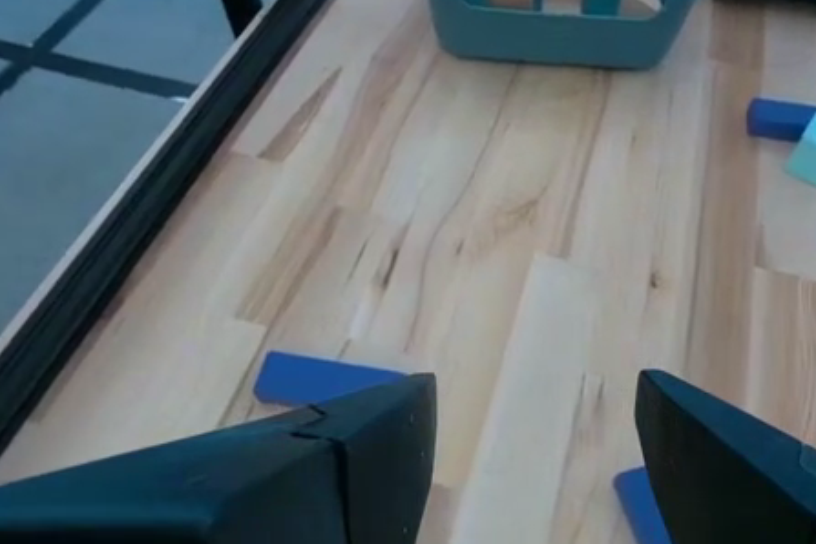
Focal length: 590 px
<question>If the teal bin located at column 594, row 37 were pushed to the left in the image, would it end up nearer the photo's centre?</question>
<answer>yes</answer>
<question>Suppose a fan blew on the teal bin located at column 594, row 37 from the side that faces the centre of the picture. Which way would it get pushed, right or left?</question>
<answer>right</answer>
